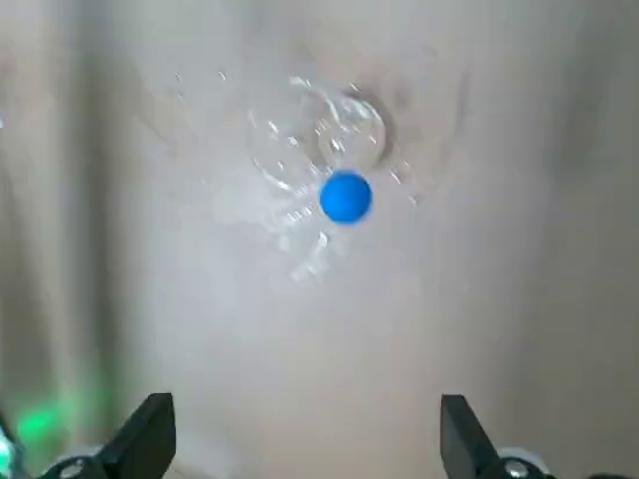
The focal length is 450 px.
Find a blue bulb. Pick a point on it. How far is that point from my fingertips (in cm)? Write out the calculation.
Where the fingertips would meet: at (310, 399), depth: about 15.6 cm
Blue bulb: at (346, 198), depth: about 28.9 cm
Ahead = object depth - fingertip depth = 28.9 - 15.6 = 13.3 cm
Right of the fingertips: about 1.5 cm
Down from the fingertips: about -8.2 cm
Straight-line distance = sqrt(ahead^2 + right^2 + down^2) = sqrt(13.3^2 + 1.5^2 + (-8.2)^2) = 15.7 cm
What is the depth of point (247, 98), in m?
0.532
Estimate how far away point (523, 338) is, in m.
0.449
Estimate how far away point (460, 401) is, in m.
0.127
